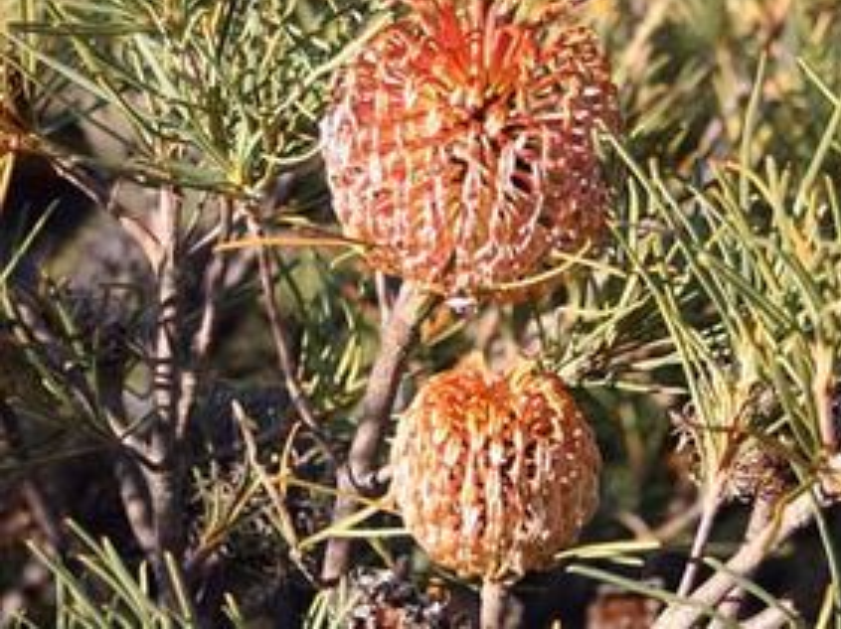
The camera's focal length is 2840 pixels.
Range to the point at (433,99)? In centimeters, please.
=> The camera sees the point at (433,99) at a depth of 70.2 cm.
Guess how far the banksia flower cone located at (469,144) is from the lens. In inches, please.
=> Looking through the camera, the banksia flower cone located at (469,144) is about 27.5 in away.
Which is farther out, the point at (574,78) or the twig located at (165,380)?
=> Of the point at (574,78) and the twig located at (165,380), the one sitting further away is the twig located at (165,380).
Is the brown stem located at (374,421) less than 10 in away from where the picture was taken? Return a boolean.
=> false
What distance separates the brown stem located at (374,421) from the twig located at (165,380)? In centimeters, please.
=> The actual distance between the brown stem located at (374,421) and the twig located at (165,380) is close to 11.0 cm.
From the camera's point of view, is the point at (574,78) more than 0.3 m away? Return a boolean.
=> true
